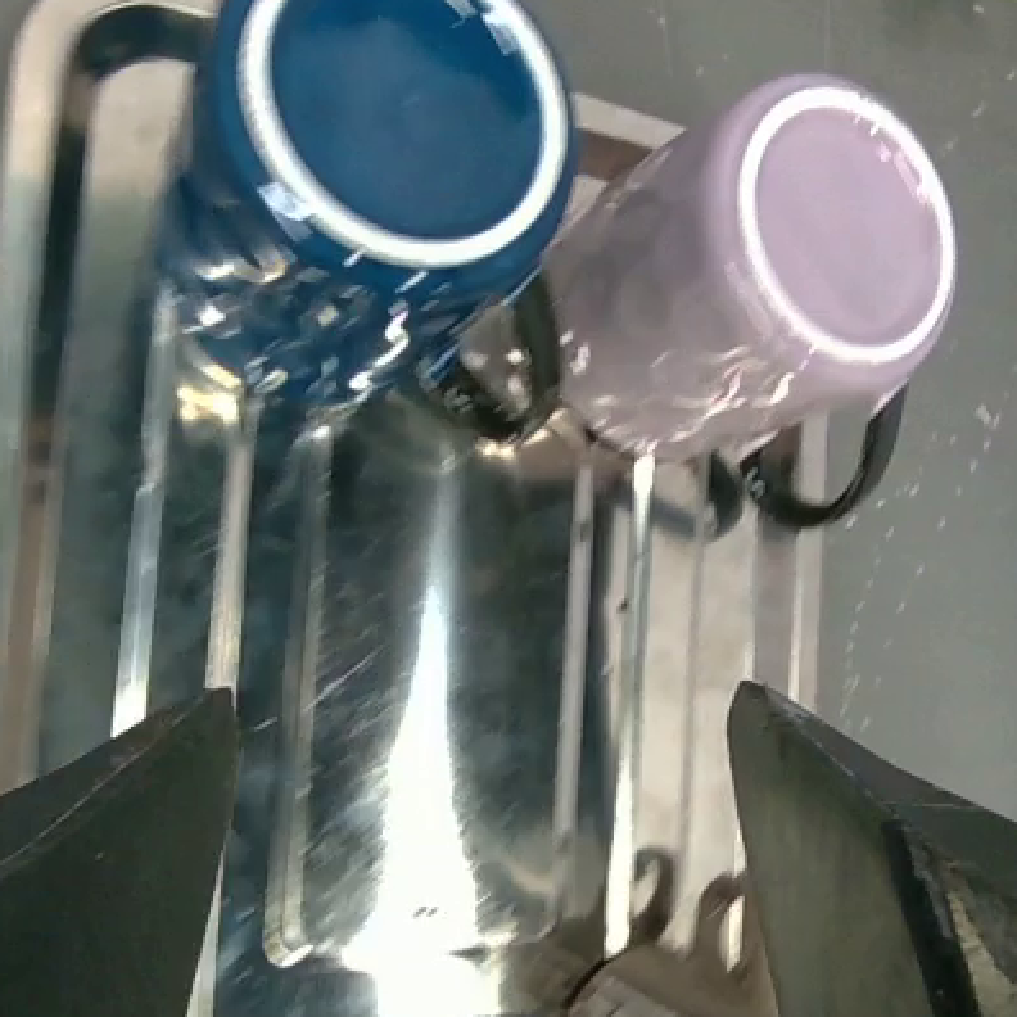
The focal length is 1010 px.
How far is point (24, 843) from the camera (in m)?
0.09
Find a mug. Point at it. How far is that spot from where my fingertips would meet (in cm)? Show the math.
Where the fingertips would meet: at (479, 714), depth ≈ 14.9 cm
Mug: at (371, 186), depth ≈ 20.1 cm
Ahead = object depth - fingertip depth = 20.1 - 14.9 = 5.2 cm
Right of the fingertips ≈ -2.1 cm
Down from the fingertips ≈ -9.9 cm
Distance = √(ahead² + right² + down²) = √(5.2² + (-2.1)² + (-9.9)²) = 11.4 cm
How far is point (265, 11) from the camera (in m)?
0.19
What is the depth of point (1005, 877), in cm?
8.0
